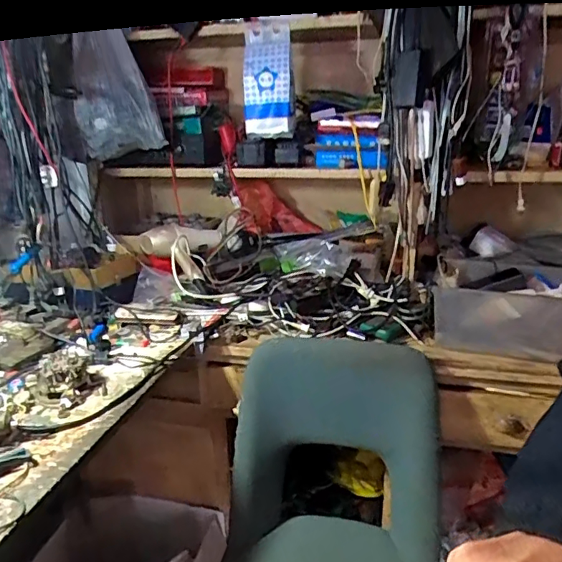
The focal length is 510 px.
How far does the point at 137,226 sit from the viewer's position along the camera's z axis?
84.53 inches

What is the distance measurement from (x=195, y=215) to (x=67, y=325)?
869mm

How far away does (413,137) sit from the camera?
3.918ft

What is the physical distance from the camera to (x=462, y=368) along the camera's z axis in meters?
1.06

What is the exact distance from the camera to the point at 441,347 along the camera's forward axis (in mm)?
1114

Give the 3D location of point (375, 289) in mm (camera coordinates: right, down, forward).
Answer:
(243, 21, 1312)

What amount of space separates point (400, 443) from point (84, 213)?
4.459 feet

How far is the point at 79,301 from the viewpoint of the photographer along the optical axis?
4.283ft

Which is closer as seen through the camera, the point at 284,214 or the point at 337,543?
the point at 337,543

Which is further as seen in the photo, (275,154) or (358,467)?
(358,467)

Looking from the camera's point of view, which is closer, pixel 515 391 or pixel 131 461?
pixel 515 391

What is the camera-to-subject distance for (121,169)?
2.01m

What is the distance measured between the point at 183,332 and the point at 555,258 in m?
0.93

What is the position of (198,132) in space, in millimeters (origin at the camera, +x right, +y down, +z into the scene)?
(-260, -468, 1615)

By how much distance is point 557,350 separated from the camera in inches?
39.30

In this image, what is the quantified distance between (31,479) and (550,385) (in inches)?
37.09

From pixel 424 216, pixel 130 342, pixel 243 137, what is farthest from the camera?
pixel 243 137

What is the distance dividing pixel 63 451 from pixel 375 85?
38.96 inches

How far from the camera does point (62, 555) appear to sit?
4.353 ft

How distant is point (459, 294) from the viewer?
1.09 m

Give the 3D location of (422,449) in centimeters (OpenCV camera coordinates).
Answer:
(28.9, 34.5, 104.9)

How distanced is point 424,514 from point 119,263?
1.04m

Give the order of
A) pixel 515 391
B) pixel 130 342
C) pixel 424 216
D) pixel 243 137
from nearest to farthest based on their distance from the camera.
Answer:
pixel 515 391 < pixel 130 342 < pixel 424 216 < pixel 243 137
